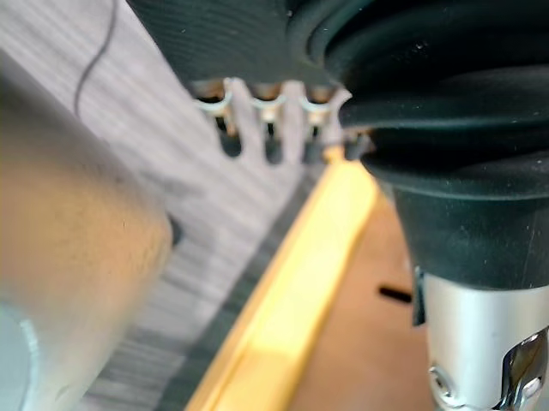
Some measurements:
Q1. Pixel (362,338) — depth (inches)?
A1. 20.1 inches

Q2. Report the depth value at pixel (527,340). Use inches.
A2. 2.1 inches

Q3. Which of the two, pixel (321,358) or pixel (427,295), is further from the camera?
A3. Pixel (321,358)

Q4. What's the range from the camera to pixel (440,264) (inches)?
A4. 2.4 inches

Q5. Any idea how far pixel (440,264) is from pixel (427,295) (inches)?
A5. 0.4 inches

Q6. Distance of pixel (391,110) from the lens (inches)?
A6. 2.2 inches

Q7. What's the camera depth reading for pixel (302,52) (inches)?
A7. 3.0 inches

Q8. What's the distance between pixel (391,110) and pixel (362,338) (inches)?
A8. 21.4 inches

